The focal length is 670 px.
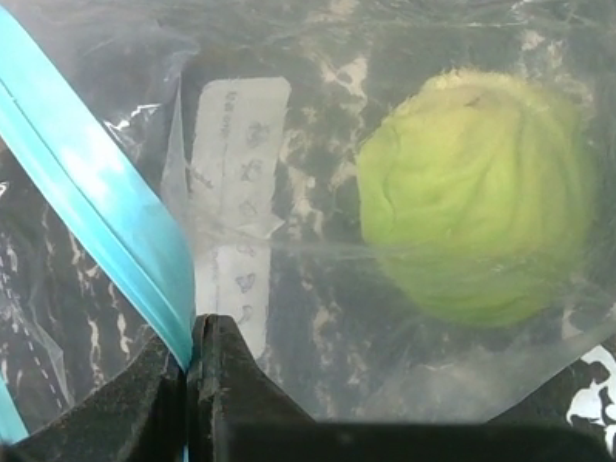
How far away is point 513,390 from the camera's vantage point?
0.32 m

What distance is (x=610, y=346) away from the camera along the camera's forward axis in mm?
307

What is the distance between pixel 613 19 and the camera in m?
0.29

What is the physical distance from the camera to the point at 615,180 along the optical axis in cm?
28.6

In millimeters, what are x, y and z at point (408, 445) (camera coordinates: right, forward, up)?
(5, 35, -11)

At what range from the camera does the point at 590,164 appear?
28.3cm

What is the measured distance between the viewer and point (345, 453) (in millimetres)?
35

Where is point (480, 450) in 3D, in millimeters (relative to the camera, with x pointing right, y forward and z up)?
(9, 35, -11)

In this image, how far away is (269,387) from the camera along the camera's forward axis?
0.342ft

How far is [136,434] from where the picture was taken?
0.08 metres

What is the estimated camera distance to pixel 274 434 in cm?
3.7

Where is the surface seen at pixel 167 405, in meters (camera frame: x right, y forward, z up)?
(-0.022, 0.103, -0.028)
